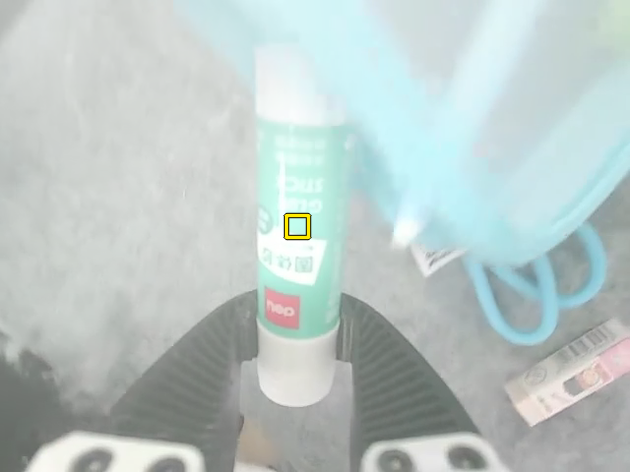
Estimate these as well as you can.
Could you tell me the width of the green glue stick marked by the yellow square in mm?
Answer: 21
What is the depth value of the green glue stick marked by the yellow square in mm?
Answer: 102
